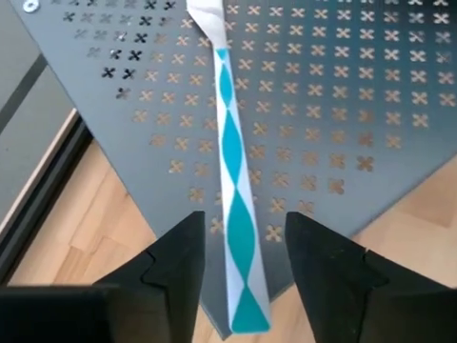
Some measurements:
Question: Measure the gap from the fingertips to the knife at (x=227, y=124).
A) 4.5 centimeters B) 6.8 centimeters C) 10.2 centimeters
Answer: A

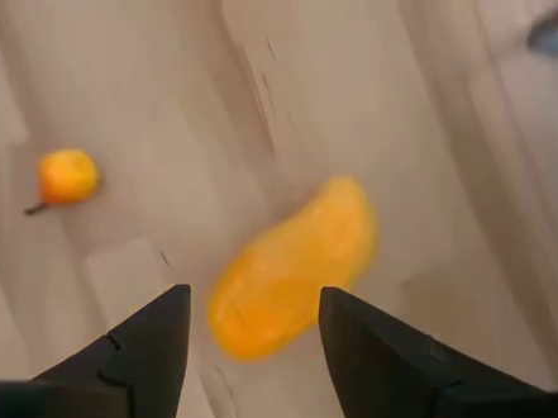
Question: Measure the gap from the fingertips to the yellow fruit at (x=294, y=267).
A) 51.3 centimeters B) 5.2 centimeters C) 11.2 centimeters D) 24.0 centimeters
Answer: C

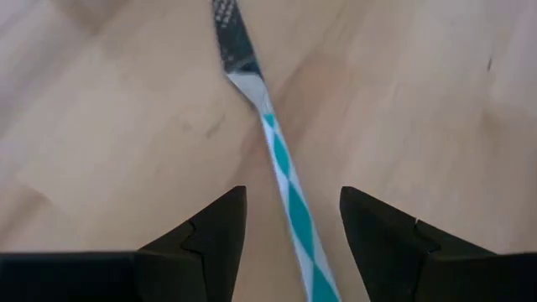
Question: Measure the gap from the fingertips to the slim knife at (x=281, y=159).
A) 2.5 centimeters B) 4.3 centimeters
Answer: A

